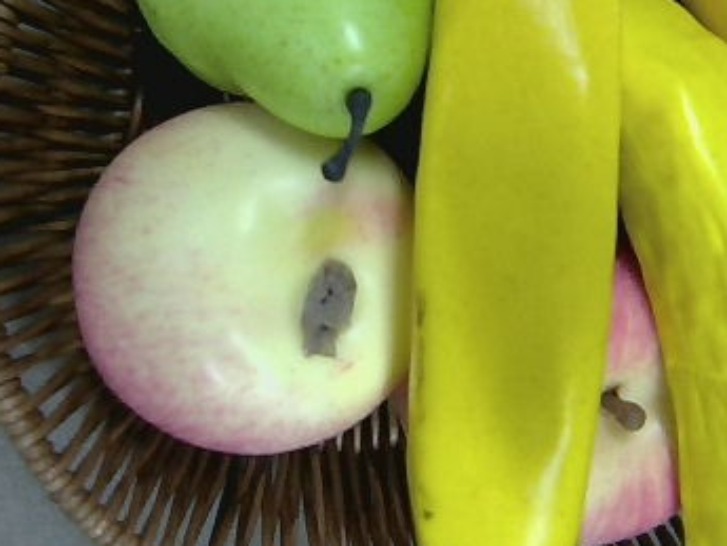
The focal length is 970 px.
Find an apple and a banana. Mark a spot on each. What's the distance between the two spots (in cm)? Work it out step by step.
Apple: at (241, 279), depth ~ 19.4 cm
Banana: at (517, 159), depth ~ 17.9 cm
Gap in the image plane ~ 5.7 cm
Depth gap = 19.4 - 17.9 = 1.5 cm
Total distance = sqrt(gap in the image plane**2 + depth gap**2) = sqrt(5.7**2 + 1.5**2) = 5.9 cm
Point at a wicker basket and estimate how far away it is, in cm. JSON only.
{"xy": [293, 542], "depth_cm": 25.3}
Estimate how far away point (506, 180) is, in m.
0.180
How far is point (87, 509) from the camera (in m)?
0.224
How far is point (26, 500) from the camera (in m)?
0.264
